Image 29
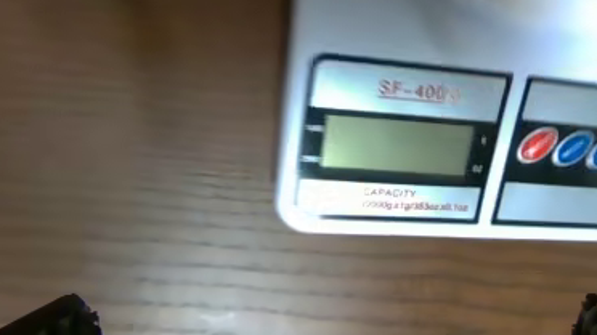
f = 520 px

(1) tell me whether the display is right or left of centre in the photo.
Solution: right
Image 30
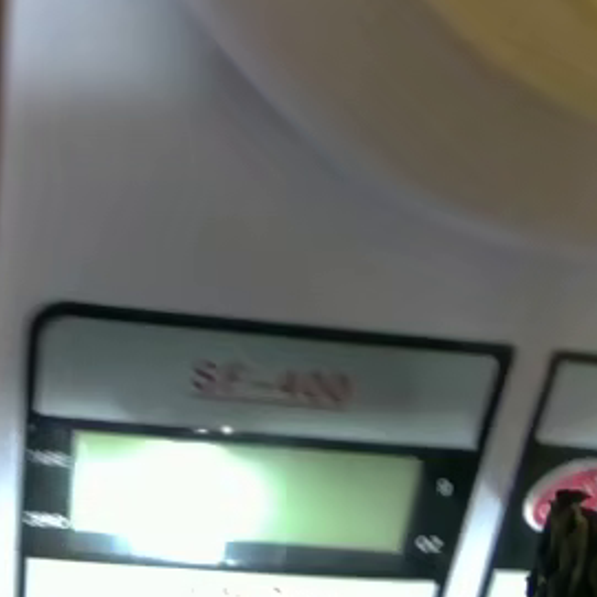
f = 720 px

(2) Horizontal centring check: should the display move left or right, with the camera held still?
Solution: right
